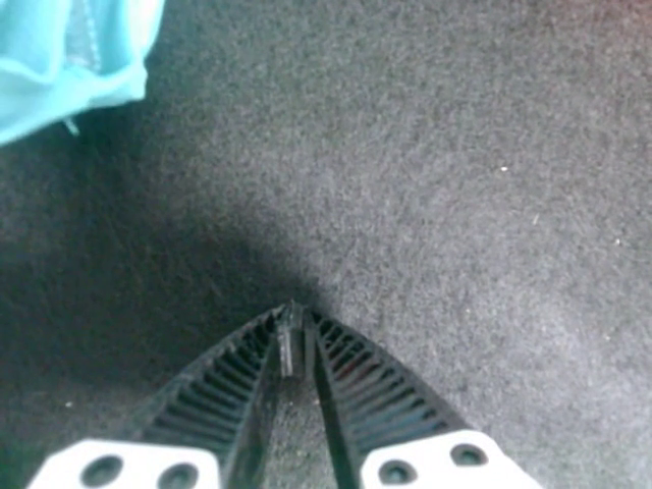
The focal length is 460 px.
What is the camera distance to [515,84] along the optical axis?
0.138 meters

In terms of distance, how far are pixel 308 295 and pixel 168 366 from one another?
0.046m

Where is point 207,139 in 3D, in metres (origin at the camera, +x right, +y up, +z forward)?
(-0.033, 0.029, 0.135)

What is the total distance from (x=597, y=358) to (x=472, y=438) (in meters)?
0.086

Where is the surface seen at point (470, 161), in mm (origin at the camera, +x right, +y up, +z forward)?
(44, 23, 139)

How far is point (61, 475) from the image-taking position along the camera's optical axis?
2.79 inches

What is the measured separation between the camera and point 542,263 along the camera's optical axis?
0.140 metres

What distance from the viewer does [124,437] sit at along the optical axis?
0.265ft

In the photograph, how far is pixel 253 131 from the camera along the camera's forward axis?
0.135 metres

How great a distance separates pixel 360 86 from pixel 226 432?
100 millimetres

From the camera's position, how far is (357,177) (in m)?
0.138

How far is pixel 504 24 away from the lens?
13.7 centimetres

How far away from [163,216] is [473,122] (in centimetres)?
9.5

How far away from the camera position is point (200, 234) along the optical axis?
0.136 meters

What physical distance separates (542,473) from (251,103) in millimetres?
142

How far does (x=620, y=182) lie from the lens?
139 mm

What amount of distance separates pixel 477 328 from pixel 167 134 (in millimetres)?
108

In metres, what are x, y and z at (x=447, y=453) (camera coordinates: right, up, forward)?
(0.021, -0.035, 0.076)
